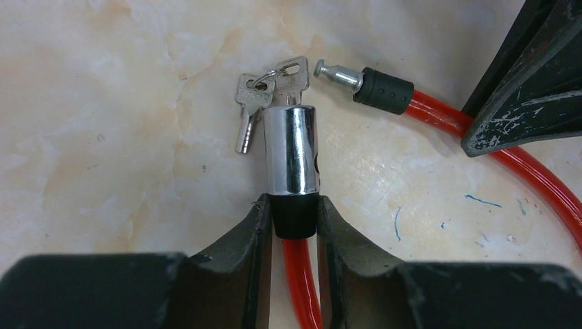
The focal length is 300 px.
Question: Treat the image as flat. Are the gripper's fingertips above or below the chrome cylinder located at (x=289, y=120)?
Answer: Below

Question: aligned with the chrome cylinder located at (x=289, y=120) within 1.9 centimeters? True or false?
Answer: False

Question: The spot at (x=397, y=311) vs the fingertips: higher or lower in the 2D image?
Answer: Lower

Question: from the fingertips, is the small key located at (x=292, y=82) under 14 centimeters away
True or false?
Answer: True

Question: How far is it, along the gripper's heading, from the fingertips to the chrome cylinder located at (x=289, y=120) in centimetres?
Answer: 1.7 centimeters

